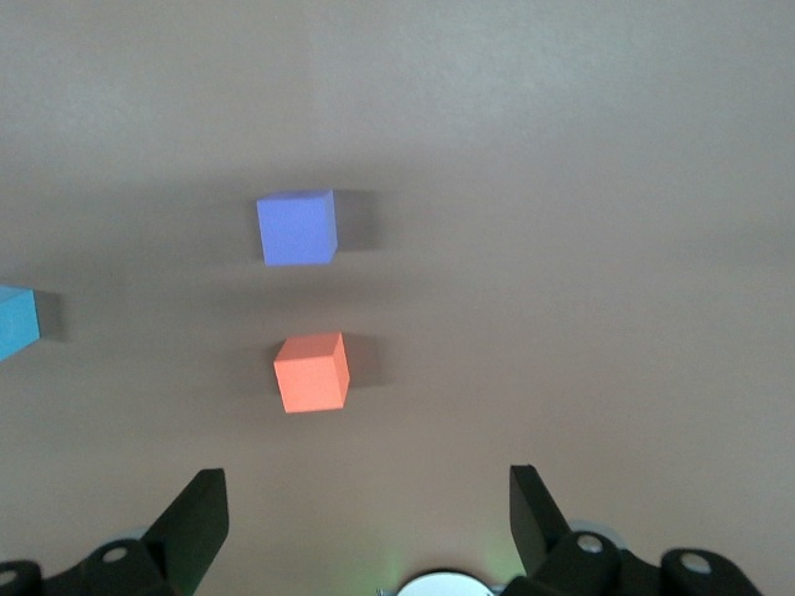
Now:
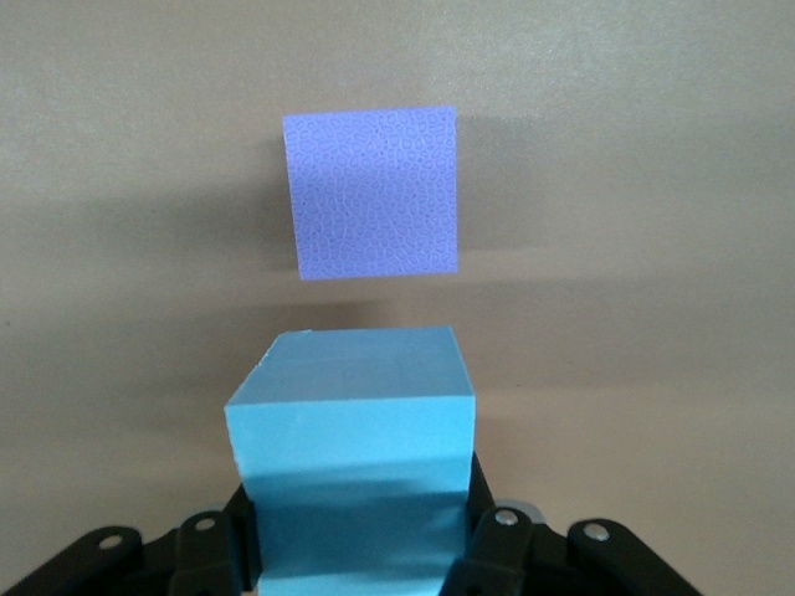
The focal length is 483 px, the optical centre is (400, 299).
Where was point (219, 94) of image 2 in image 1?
[238, 174]
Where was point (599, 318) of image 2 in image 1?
[423, 279]
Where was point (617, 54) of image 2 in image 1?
[417, 157]
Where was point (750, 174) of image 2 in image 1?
[487, 211]
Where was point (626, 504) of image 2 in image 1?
[449, 379]
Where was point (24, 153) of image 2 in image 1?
[149, 198]
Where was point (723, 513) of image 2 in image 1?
[501, 385]
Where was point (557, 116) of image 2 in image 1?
[392, 184]
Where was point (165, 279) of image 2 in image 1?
[212, 257]
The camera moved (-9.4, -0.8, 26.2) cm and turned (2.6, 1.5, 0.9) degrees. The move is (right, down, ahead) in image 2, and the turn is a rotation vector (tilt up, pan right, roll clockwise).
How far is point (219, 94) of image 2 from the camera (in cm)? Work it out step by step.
Same point in image 1: (238, 174)
Lens distortion: small
Without the rotation = (238, 174) rotated by (-2.6, -1.5, -0.9) degrees = (224, 199)
Parallax in y = 199 − 94 = 105 px
Pixels from centre = 199 − 299 = -100 px
Depth = (focal length × move down − pixels from centre × move ahead) ÷ parallax = (483 × (-0.8) − (-100) × 26.2) ÷ 105 = (-386.4 − (-2620)) ÷ 105 = 2233.6 ÷ 105 = 21.3 cm
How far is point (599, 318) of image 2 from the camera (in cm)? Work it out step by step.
Same point in image 1: (423, 279)
Lens distortion: small
Without the rotation = (423, 279) rotated by (-2.6, -1.5, -0.9) degrees = (410, 301)
Parallax in x = 410 − 599 = -189 px
Pixels from centre = 410 − 400 = 10 px
Depth = (focal length × move right − pixels from centre × move ahead) ÷ parallax = (483 × (-9.4) − 10 × 26.2) ÷ (-189) = (-4540.2 − 262) ÷ (-189) = -4802.2 ÷ (-189) = 25.4 cm
